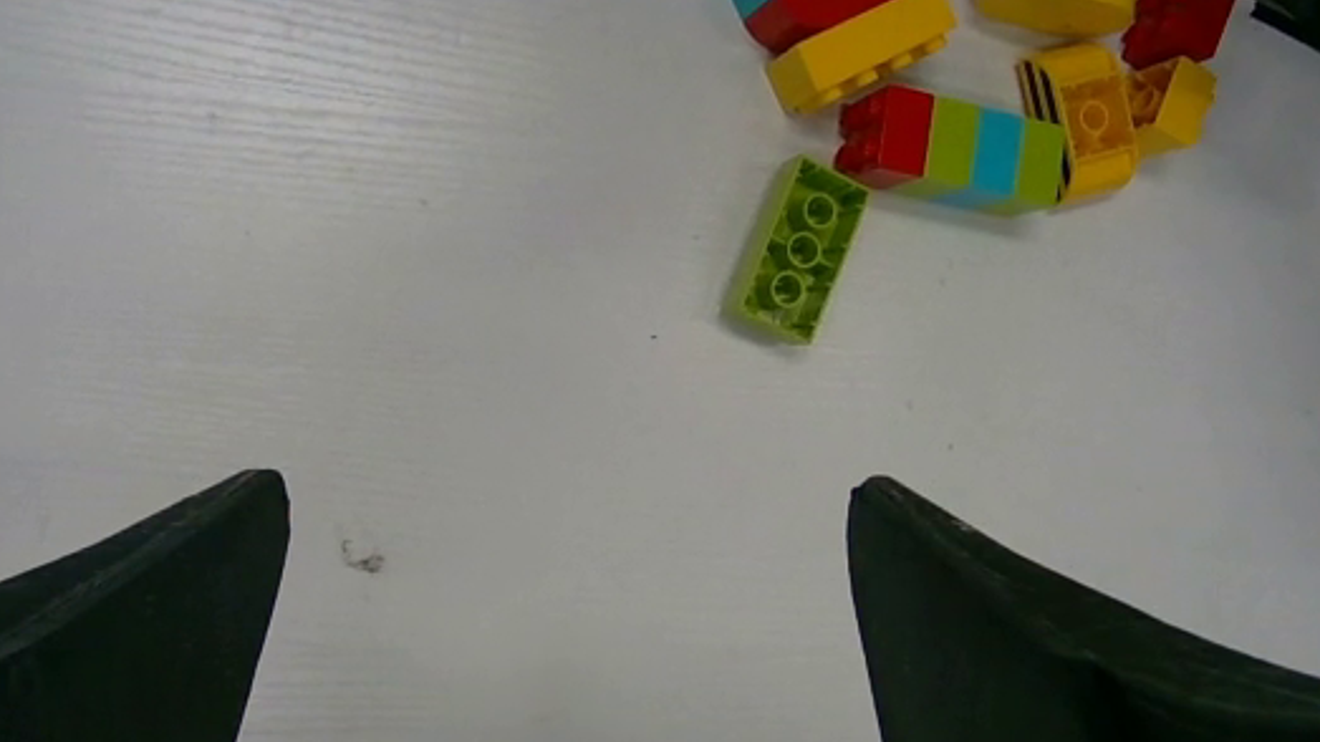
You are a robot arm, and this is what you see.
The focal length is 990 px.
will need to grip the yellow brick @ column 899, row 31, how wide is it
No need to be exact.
2 cm
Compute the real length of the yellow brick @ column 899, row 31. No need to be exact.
7 cm
